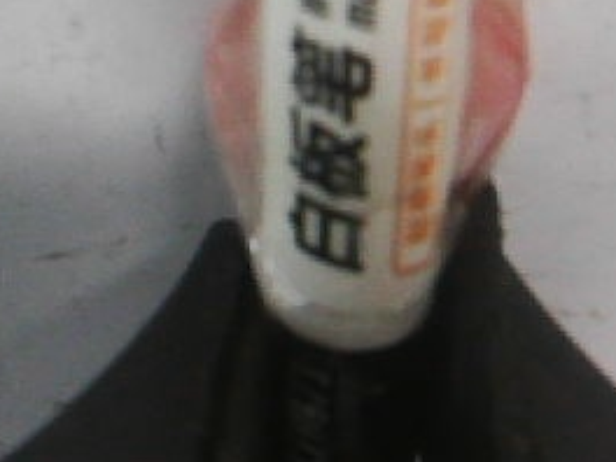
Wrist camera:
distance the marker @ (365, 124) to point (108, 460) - 30 millimeters
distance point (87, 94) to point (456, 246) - 41 millimeters
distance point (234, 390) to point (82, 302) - 50 millimeters
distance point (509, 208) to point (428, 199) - 35 millimeters
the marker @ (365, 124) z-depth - 87 millimeters
